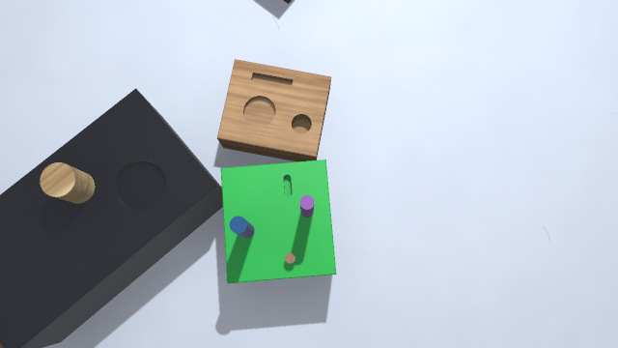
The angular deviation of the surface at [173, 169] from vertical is 90 deg.
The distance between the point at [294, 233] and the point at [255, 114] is 8.7 cm.
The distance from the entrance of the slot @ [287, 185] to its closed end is 0.5 cm.
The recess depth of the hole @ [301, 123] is 1.2 cm.
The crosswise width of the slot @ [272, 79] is 0.5 cm.
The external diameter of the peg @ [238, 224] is 0.9 cm.
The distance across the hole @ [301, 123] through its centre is 1.3 cm.
